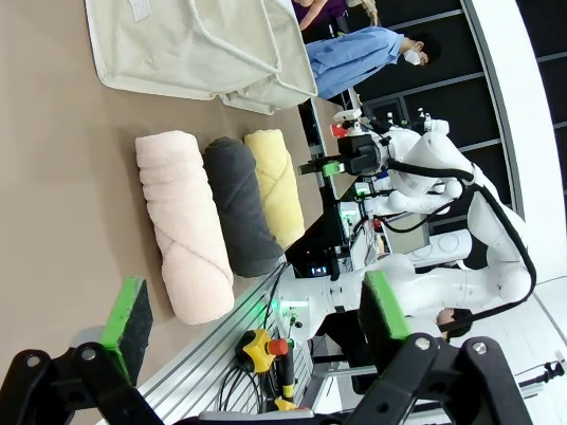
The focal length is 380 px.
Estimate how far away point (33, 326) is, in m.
0.259
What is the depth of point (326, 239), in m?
2.068
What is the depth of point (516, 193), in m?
3.538
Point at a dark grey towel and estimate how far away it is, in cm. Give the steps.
Location: (254, 251)
Edges: (219, 138), (261, 273)
Span in pixels = √((261 - 219)² + (273 - 138)²) = 141 px
True span ≈ 20.6 cm
Distance from the camera = focal length × true span / span in pixels = 380 × 20.6 / 141 = 55.5 cm
